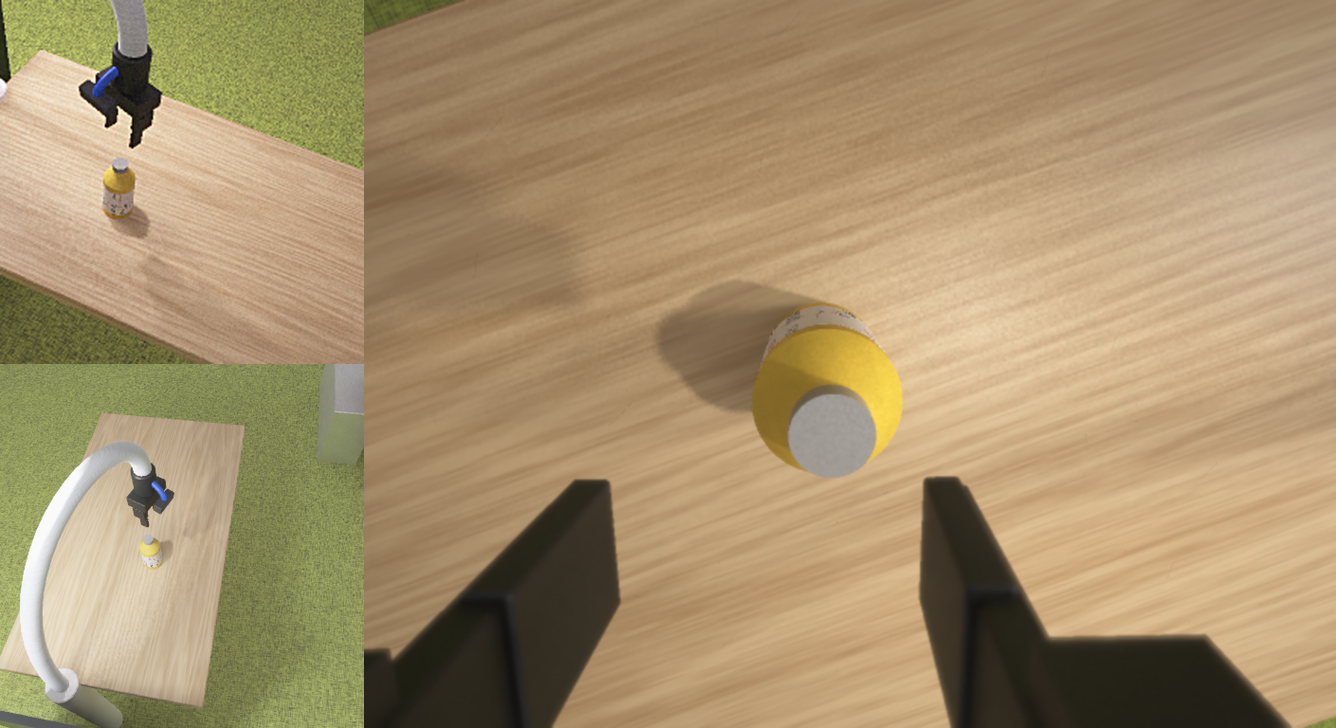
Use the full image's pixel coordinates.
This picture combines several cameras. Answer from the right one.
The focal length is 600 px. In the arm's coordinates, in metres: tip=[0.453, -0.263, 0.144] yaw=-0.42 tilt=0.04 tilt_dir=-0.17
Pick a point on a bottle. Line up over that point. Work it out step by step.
Bottle: pixel (826, 392)
Where the gripper would land: (787, 375)
Error right in the picture ≈ 0.013 m
Error up in the picture ≈ -0.001 m
Picture right, in the arm's axes = (cos(yaw), sin(yaw)) = (cos(-0.42), sin(-0.42)) = (0.913, -0.408)
Picture up, in the arm's axes = (-sin(yaw), cos(yaw)) = (0.408, 0.913)
Move = error right * picture right + error up * picture up = 0.013 * (0.913, -0.408) + (-0.001) * (0.408, 0.913) = (0.011, -0.006) m
Target = tip + move = (0.453, -0.263) + (0.011, -0.006) = (0.464, -0.269) m
Length of the move = sqrt(0.011^2 + (-0.006)^2) = 0.013 m
Lined up to begin with (within 0.02 m)? 0.013 < 0.02, so yes
